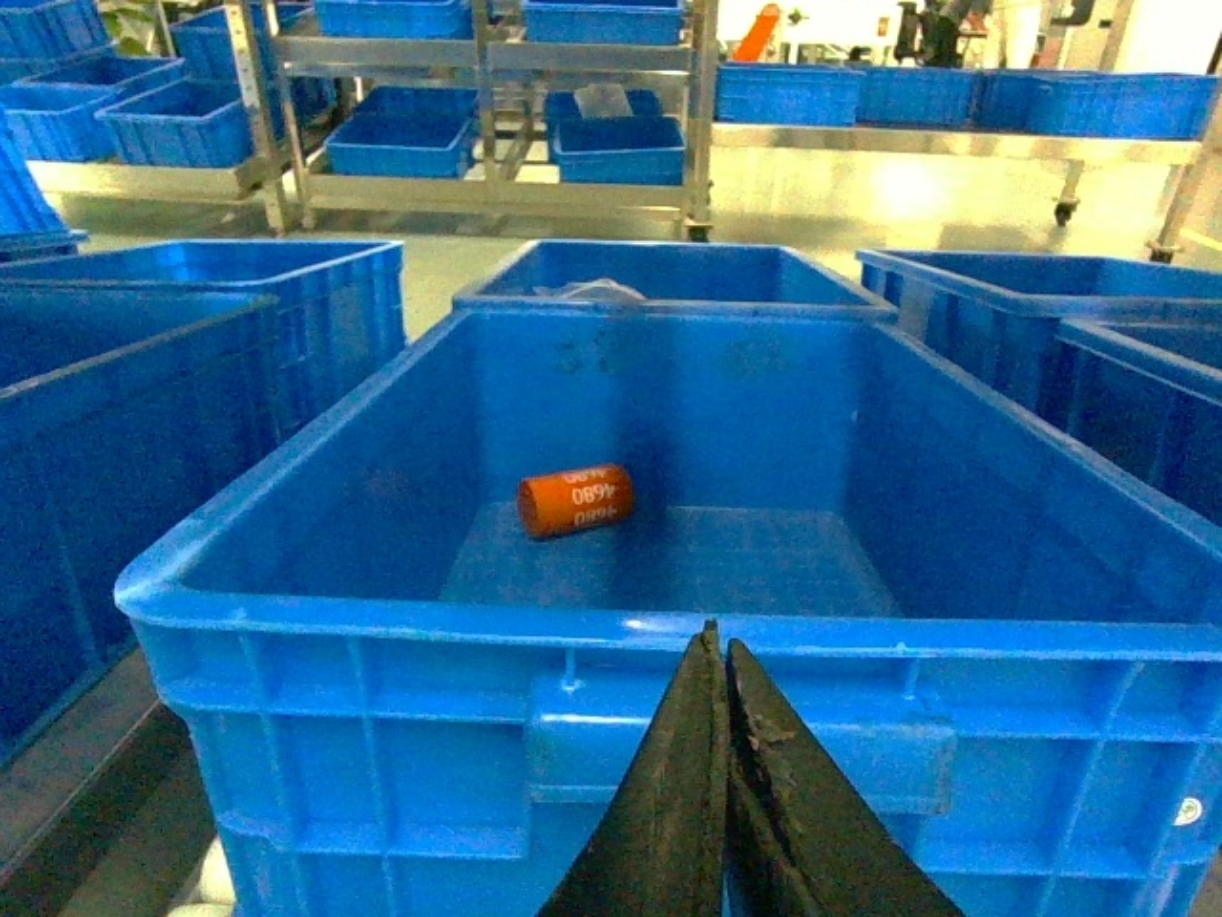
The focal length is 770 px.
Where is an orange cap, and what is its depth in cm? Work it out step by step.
Location: (575, 501)
Opposite edges: (521, 510), (632, 492)
Size in the image = sqrt((632 - 521)**2 + (510 - 492)**2) = 112 px
Physical size ~ 8.5 cm
Distance = focal length * physical size / size in the image = 770 * 8.5 / 112 = 58.4 cm
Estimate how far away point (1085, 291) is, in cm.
102.0
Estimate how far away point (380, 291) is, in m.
0.942
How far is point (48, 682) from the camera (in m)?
0.377
